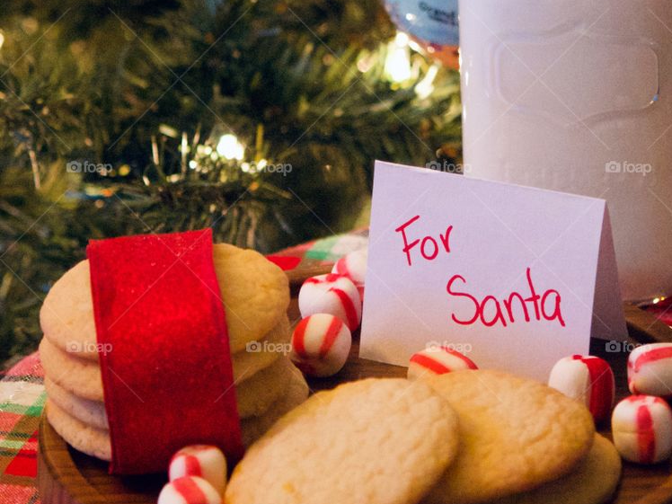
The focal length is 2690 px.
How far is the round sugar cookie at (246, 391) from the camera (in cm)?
77.9
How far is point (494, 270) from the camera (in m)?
0.83
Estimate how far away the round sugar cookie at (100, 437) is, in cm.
78.1
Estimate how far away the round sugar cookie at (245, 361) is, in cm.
77.0
